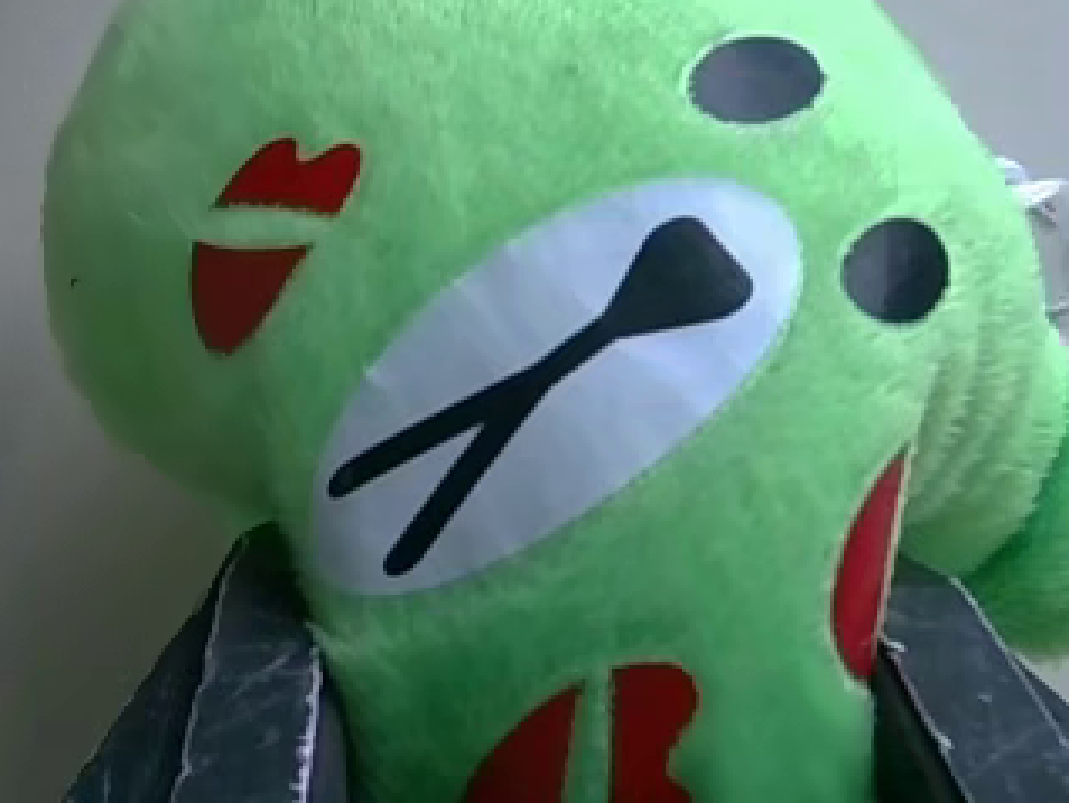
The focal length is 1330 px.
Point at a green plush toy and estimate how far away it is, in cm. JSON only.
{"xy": [573, 404], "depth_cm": 7.0}
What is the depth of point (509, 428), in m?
0.071
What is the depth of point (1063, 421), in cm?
8.4
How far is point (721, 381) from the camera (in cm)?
7.0
